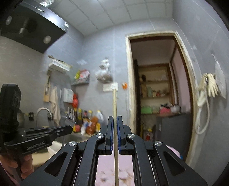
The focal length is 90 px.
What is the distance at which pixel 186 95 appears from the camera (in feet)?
3.624

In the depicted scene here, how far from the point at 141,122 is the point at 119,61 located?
1602mm

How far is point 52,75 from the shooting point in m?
0.823

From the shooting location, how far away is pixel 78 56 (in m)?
1.229

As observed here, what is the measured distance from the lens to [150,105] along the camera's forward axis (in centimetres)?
201.3

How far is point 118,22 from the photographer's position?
106.7cm

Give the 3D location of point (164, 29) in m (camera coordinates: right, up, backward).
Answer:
(0.694, 0.906, -0.797)

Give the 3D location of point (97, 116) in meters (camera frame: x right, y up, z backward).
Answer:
(-0.170, -0.221, -0.894)

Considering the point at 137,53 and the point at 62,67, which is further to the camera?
the point at 137,53

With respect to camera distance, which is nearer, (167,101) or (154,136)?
(154,136)

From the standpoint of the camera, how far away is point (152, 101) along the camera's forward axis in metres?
2.006

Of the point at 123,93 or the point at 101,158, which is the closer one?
the point at 101,158

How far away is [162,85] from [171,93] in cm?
33.9

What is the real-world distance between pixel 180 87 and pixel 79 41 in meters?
2.051

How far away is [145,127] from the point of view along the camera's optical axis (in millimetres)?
1947

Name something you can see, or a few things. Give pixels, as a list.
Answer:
- pale wooden chopstick [115,103]

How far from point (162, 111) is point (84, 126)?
5.087 feet

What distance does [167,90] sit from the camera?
74.56 inches
